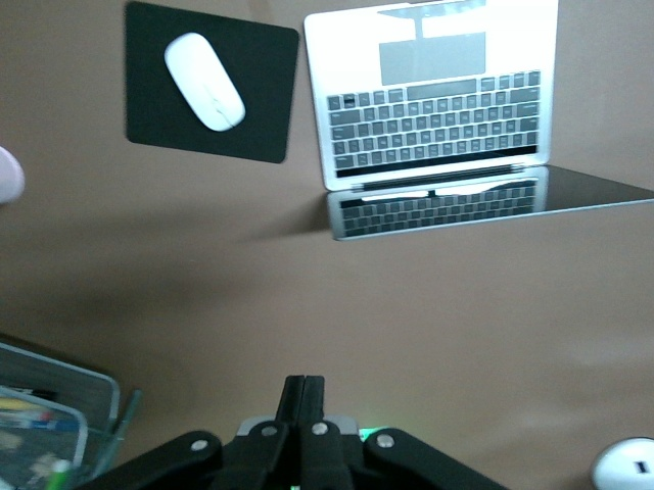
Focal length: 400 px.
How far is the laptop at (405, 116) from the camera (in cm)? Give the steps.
True size ≈ 30.2 cm
Endpoints: (318, 127), (552, 98)
Size in pixels = √((552 - 318)² + (127 - 98)²) = 236 px
Depth = focal length × true size / size in pixels = 400 × 30.2 / 236 = 51.2 cm
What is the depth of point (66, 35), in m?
0.462
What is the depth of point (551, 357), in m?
0.636
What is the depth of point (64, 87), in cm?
48.0
